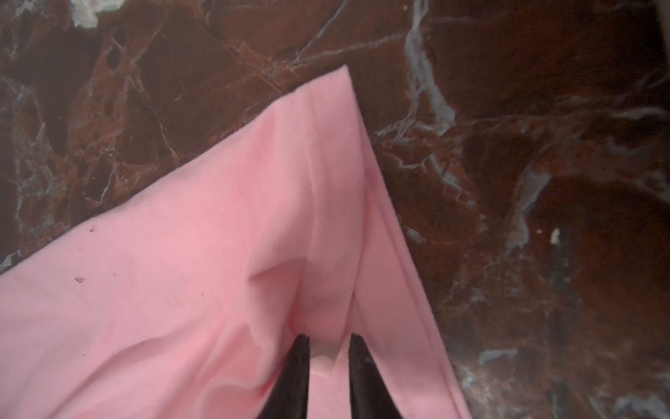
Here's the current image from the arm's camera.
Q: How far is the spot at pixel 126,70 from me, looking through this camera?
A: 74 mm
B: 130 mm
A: B: 130 mm
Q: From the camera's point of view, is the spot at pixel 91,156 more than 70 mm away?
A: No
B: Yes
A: B: Yes
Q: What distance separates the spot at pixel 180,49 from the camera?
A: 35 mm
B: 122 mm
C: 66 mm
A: B: 122 mm
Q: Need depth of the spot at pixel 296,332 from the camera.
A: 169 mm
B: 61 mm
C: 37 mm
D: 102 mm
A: D: 102 mm
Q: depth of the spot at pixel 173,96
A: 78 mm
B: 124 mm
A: B: 124 mm
